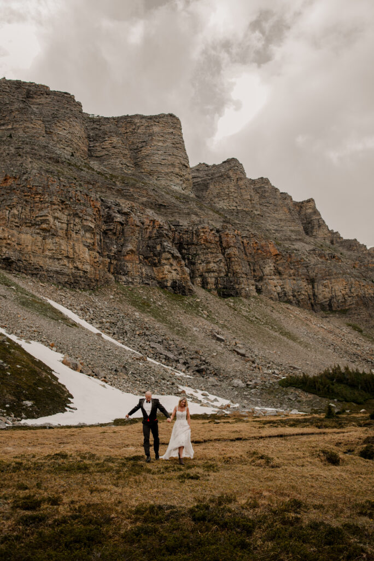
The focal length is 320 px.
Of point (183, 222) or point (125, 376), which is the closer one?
point (125, 376)

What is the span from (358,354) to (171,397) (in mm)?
45324

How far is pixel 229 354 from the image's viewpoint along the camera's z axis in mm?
41000

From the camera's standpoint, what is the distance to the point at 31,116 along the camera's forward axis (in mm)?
74938

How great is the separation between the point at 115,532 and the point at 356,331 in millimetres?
76956

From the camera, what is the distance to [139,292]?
5147cm

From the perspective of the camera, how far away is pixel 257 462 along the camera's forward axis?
33.0ft

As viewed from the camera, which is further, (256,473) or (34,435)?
(34,435)

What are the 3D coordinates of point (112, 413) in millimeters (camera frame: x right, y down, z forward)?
(-4575, 8161, 19859)

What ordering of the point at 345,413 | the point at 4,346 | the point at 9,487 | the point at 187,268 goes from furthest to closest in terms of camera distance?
the point at 187,268 > the point at 345,413 > the point at 4,346 > the point at 9,487

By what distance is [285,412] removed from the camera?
89.1ft

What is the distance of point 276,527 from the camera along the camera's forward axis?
222 inches

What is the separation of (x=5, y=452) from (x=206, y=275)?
5910cm

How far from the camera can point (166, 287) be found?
56.6m

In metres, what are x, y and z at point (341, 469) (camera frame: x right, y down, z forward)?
(4.59, 5.61, 9.62)

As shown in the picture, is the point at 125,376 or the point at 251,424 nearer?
the point at 251,424

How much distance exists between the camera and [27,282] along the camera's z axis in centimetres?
4088

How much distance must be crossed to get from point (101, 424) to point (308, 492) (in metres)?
13.0

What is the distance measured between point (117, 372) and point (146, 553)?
22.9 meters

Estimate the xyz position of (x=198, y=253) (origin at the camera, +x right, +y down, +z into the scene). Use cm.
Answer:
(238, -575, 6881)

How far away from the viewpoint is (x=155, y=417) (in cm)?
1020

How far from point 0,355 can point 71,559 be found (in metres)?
17.2

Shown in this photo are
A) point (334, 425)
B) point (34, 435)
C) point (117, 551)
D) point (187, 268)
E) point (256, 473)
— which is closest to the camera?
point (117, 551)
